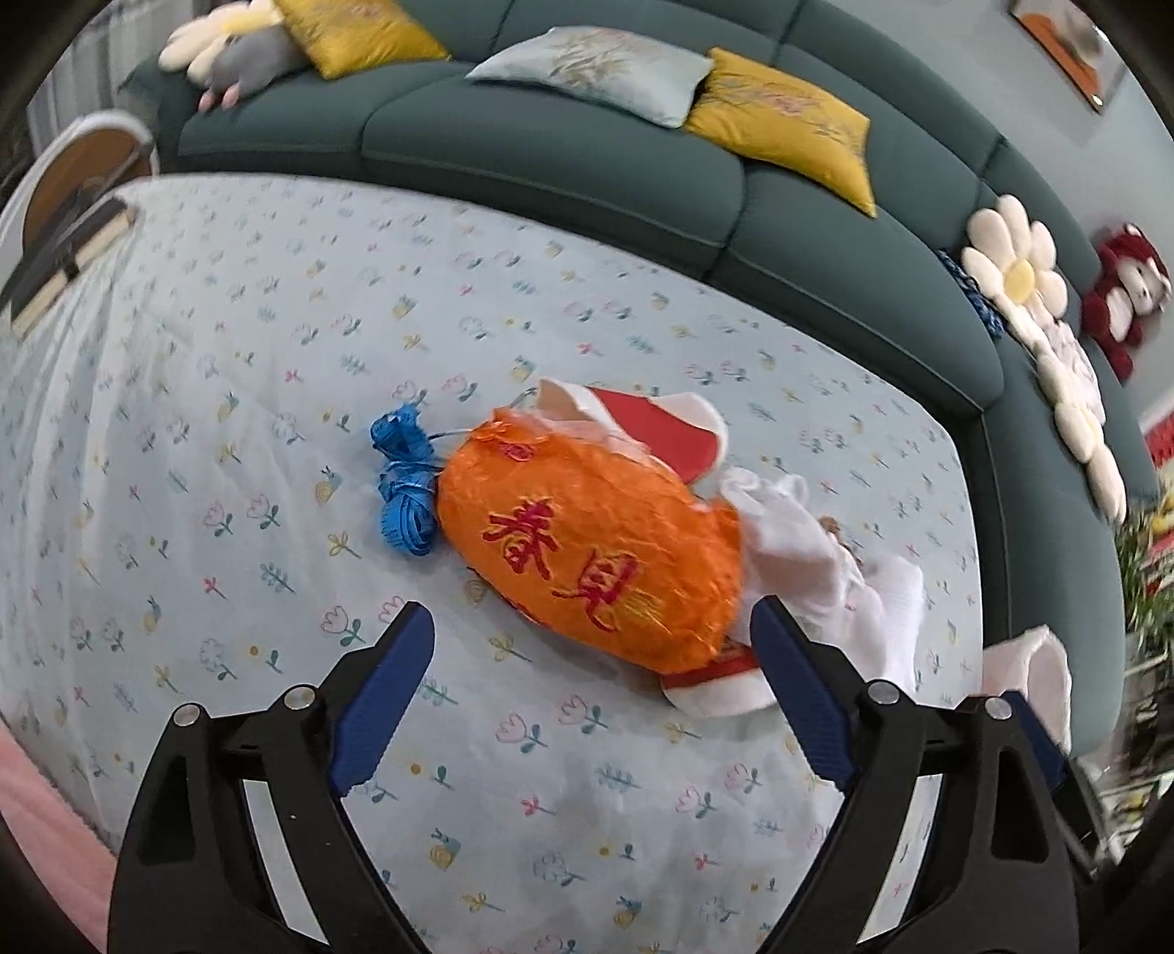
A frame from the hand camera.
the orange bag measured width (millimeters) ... 82
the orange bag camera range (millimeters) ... 166
